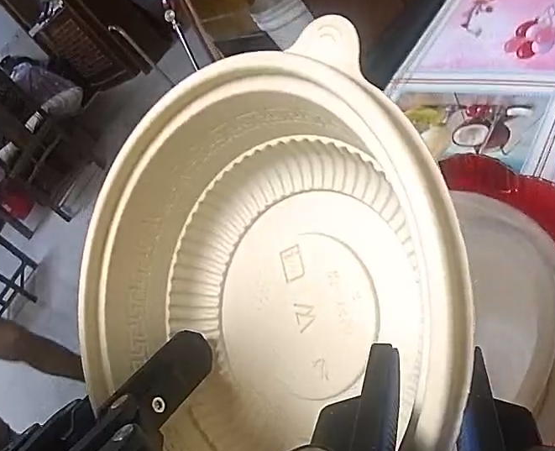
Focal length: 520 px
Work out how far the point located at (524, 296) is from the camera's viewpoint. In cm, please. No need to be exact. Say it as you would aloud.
Sixteen centimetres.
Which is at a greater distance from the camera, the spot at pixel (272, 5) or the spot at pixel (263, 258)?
The spot at pixel (272, 5).
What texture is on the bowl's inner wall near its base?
It has a ring of ridges running around it.
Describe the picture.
A cream bowl with a tab on its rim is seen up close with black gripper fingers in front, beside a round red-edged item and a surface printed with fruit pictures.
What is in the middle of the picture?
a cream-coloured bowl
